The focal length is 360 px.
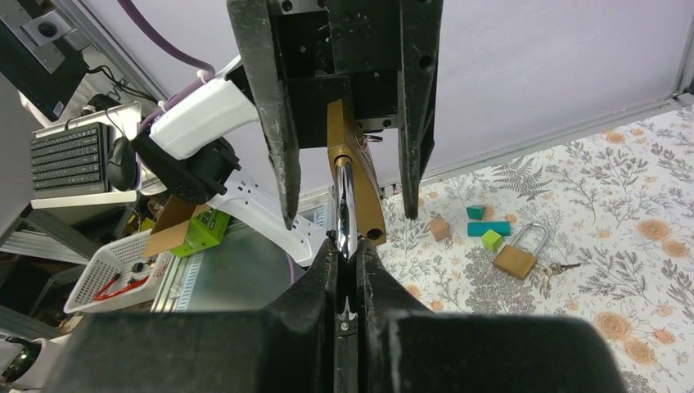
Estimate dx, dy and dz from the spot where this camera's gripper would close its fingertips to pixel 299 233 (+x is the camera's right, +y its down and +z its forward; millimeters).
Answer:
(-80, 35, 423)

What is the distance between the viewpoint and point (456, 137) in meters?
0.831

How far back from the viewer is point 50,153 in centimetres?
80.6

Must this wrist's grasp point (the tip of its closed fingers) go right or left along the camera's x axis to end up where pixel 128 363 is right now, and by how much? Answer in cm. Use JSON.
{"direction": "left", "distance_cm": 1.9}

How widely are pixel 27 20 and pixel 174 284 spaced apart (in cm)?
63.0

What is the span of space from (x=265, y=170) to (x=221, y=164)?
397 millimetres

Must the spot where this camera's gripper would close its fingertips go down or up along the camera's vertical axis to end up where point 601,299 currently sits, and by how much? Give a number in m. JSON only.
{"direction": "down", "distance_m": 0.129}

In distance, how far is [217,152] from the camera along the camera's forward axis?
0.498m

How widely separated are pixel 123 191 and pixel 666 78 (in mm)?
1132

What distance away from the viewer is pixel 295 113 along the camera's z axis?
8.92 inches

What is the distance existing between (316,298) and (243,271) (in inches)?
32.71

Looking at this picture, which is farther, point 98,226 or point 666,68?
point 98,226

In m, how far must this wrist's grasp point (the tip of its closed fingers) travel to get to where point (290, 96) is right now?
0.114

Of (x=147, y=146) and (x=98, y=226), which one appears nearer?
(x=147, y=146)

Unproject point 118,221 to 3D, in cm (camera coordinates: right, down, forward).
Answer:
(-178.6, 16.1, 270.2)

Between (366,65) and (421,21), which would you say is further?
(366,65)

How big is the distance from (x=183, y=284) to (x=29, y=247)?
5.824 feet

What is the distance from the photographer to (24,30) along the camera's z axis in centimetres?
59.0

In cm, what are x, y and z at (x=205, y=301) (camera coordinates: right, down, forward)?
(-34.8, 24.2, 84.4)

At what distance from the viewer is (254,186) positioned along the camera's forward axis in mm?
540

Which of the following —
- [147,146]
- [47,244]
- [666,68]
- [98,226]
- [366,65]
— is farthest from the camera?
[98,226]

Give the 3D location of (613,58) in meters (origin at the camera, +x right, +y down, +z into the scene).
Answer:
(0.527, -0.284, 0.701)

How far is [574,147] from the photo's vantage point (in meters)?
0.721

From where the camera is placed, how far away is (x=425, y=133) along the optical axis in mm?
221

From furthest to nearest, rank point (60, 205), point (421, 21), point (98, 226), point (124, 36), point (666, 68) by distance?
point (98, 226) > point (60, 205) > point (666, 68) > point (124, 36) > point (421, 21)

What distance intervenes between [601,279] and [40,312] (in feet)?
9.332

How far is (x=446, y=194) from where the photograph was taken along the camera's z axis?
0.770 meters
